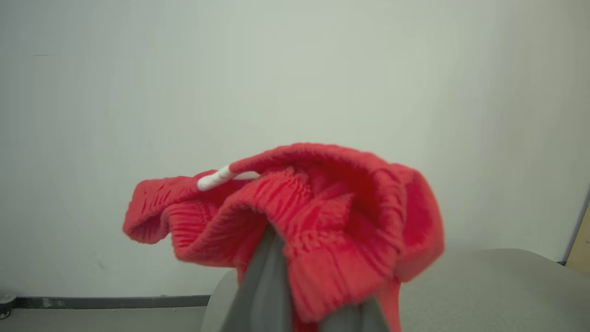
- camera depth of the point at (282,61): 72 centimeters
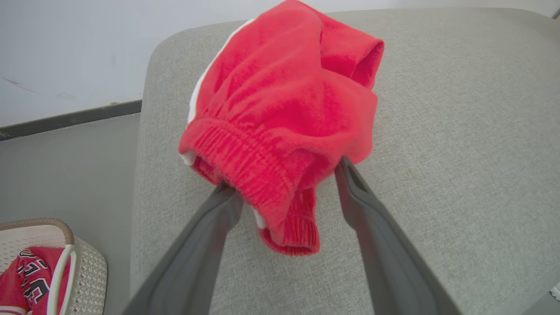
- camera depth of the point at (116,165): 62 centimeters
